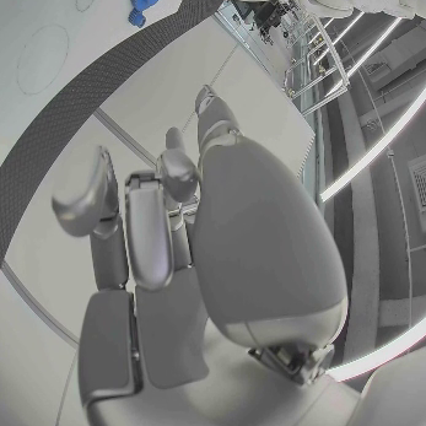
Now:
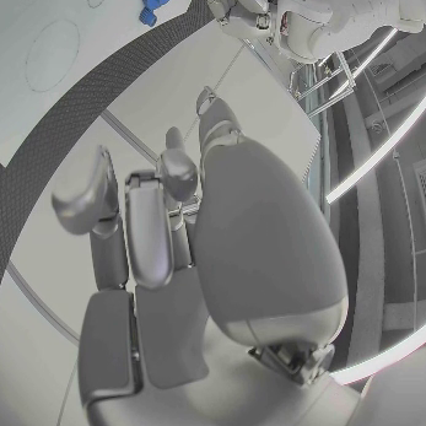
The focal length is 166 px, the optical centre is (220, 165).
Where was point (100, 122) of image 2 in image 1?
[93, 121]
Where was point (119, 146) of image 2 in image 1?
[113, 146]
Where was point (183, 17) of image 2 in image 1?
[174, 17]
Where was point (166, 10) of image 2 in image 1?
[155, 10]
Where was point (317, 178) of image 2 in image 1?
[312, 176]
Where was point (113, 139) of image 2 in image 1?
[107, 138]
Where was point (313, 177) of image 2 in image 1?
[308, 175]
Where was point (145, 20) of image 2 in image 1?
[134, 21]
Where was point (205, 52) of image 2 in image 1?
[199, 50]
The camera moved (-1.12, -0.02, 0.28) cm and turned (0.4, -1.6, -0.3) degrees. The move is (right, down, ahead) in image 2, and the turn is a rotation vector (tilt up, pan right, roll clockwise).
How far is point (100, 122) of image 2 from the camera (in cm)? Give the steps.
Match in image 1: (93, 121)
Lens distortion: too large to triangulate
Estimated depth ~ 74.3 cm
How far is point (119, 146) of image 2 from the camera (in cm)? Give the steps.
Match in image 1: (113, 146)
Lens distortion: too large to triangulate
Estimated depth ~ 78.9 cm
